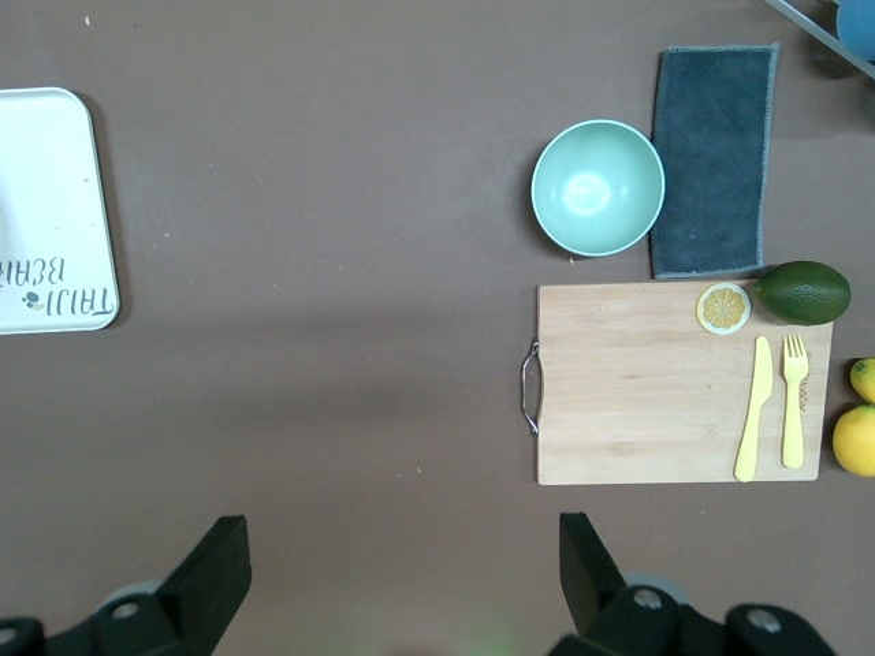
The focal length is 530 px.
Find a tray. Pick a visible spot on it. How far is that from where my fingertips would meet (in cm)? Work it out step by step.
Where the fingertips would meet: at (405, 522), depth ~ 16.4 cm
Tray: at (55, 207), depth ~ 59.8 cm
Forward = object depth - fingertip depth = 59.8 - 16.4 = 43.4 cm
Right of the fingertips ~ -42.9 cm
Down from the fingertips ~ -20.0 cm
Distance = sqrt(forward**2 + right**2 + down**2) = sqrt(43.4**2 + (-42.9)**2 + (-20.0)**2) = 64.2 cm
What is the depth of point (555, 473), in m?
0.625
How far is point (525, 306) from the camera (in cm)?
60.3
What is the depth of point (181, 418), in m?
0.636
